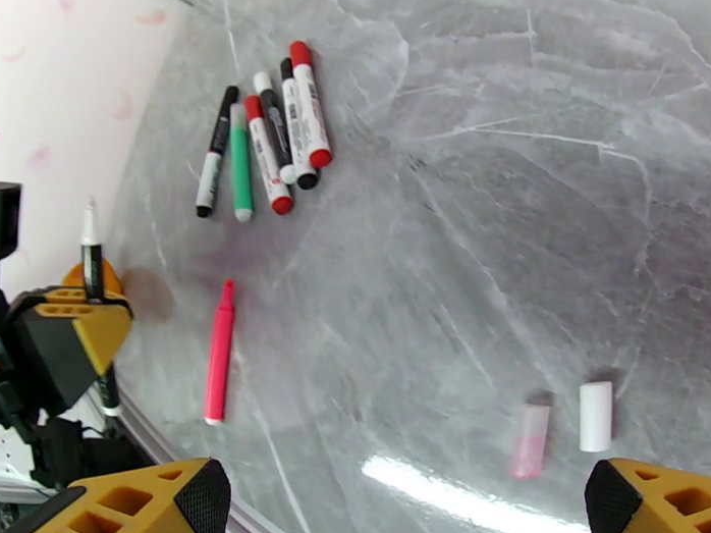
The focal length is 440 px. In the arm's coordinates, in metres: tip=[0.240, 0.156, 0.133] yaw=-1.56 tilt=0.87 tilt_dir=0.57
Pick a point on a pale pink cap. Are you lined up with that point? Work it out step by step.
Pale pink cap: at (529, 440)
Spot straight below the gripper: (544, 427)
Gap right in the image ≈ -0.006 m
Gap up in the image ≈ -0.006 m
Image right, in the arm's axes = (cos(yaw), sin(yaw)) = (cos(-1.56), sin(-1.56)) = (0.011, -1.000)
Image up, in the arm's axes = (-sin(yaw), cos(yaw)) = (1.000, 0.011)
Move = gap right × image right + gap up × image up = -0.006 × (0.011, -1.000) + (-0.006) × (1.000, 0.011) = (-0.006, 0.006) m
Target = tip + move = (0.240, 0.156) + (-0.006, 0.006) = (0.234, 0.162) m
Distance to move = √((-0.006)² + 0.006²) = 0.008 m
Lined up (within 0.02 m)? 0.008 < 0.02, so yes
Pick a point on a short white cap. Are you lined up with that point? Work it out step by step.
Short white cap: at (596, 417)
Spot straight below the gripper: (544, 427)
Gap right in the image ≈ 0.026 m
Gap up in the image ≈ 0.005 m
Image right, in the arm's axes = (cos(yaw), sin(yaw)) = (cos(-1.56), sin(-1.56)) = (0.011, -1.000)
Image up, in the arm's axes = (-sin(yaw), cos(yaw)) = (1.000, 0.011)
Move = gap right × image right + gap up × image up = 0.026 × (0.011, -1.000) + 0.005 × (1.000, 0.011) = (0.005, -0.026) m
Target = tip + move = (0.240, 0.156) + (0.005, -0.026) = (0.245, 0.130) m
Distance to move = √(0.005² + (-0.026)²) = 0.026 m
Lined up (within 0.02 m)? 0.026 ≥ 0.02, so no
